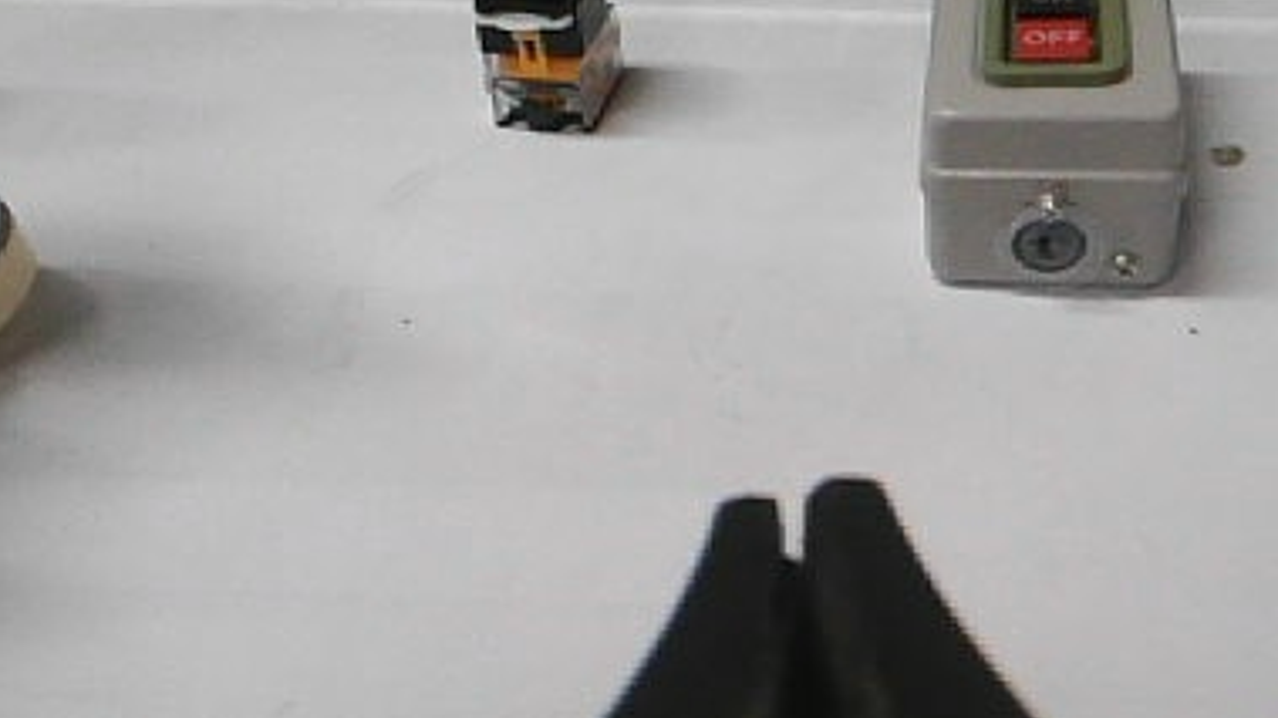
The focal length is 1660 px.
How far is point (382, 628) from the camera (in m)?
0.316
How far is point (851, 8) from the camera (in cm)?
51.1
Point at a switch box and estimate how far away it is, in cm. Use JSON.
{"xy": [1053, 99], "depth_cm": 36.5}
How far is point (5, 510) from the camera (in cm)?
34.9
